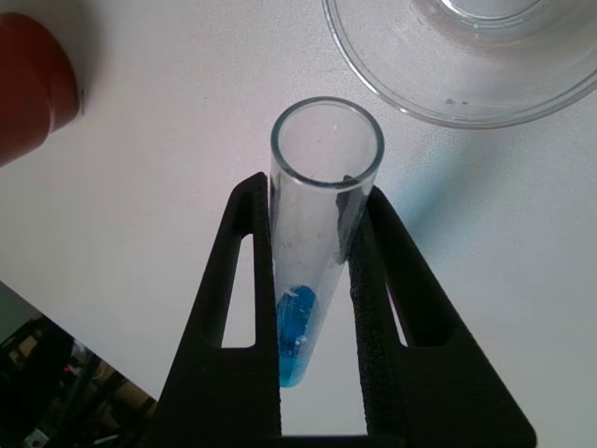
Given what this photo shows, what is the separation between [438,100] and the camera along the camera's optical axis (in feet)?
0.549

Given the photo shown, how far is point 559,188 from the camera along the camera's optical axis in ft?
0.646

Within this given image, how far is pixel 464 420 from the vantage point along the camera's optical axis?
0.233 ft

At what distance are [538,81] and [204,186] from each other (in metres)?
0.179

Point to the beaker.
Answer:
[497, 50]

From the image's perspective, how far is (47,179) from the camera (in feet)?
1.145

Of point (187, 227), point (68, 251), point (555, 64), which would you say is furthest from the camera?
point (68, 251)

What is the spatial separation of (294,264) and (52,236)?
32.6 centimetres

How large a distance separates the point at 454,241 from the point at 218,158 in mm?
125

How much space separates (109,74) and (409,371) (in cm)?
24.8

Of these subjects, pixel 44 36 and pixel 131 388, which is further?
pixel 131 388

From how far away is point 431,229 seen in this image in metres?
0.231

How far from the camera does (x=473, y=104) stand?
6.43 inches

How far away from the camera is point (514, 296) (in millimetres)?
231

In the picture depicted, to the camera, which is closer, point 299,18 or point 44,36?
point 299,18

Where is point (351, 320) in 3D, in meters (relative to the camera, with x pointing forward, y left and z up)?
(0.285, -0.029, -0.054)

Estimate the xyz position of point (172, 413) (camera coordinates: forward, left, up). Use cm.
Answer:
(7.2, 1.8, -2.7)

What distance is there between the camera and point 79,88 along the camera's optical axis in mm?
284
